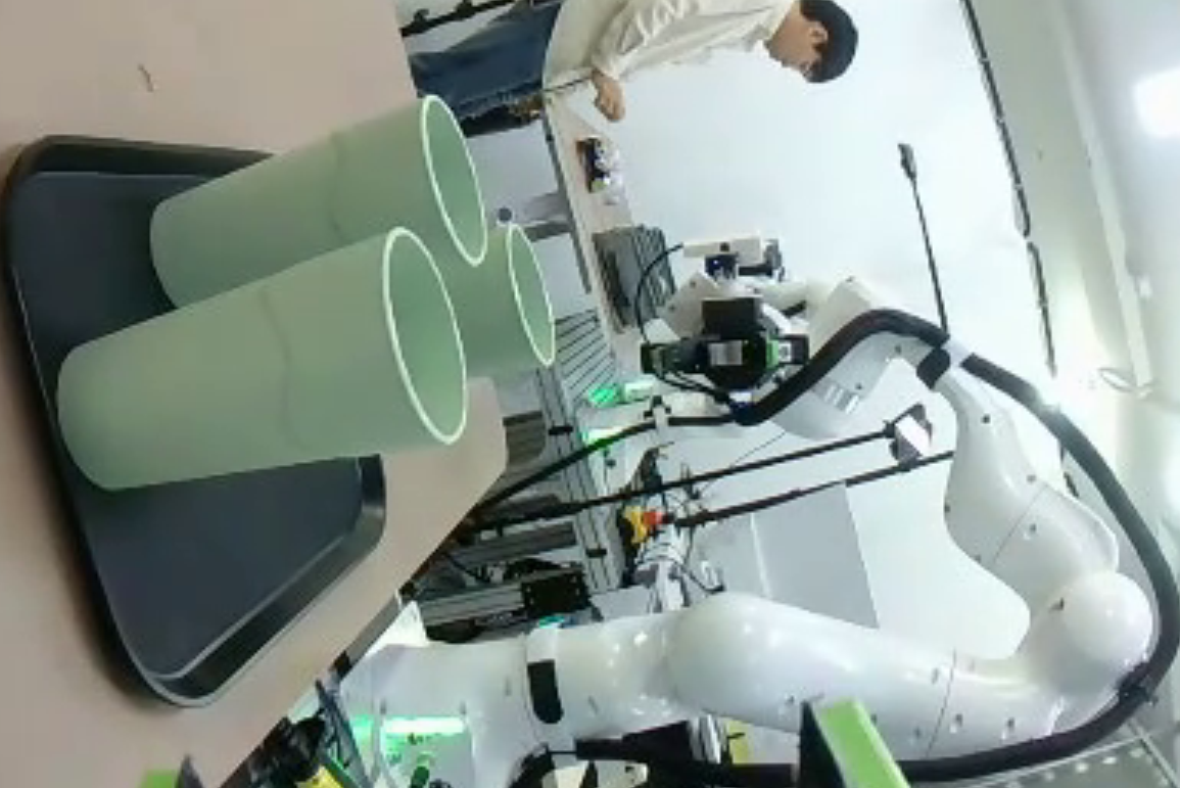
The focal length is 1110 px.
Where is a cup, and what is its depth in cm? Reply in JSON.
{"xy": [332, 360], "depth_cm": 39.3}
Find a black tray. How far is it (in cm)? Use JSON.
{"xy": [203, 568], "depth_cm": 51.9}
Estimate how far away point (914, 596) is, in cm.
269.0
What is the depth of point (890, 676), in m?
0.844
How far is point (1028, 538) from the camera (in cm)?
88.1
